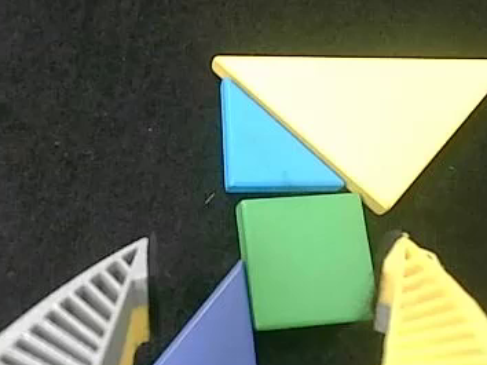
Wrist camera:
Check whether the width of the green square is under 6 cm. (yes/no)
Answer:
yes
